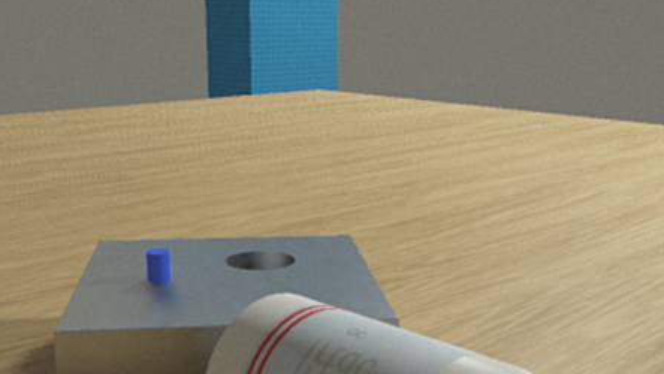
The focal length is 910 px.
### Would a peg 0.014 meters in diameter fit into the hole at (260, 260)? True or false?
true

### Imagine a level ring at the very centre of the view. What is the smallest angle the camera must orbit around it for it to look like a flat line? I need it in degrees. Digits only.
11

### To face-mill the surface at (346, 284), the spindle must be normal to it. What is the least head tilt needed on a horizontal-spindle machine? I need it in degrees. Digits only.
90

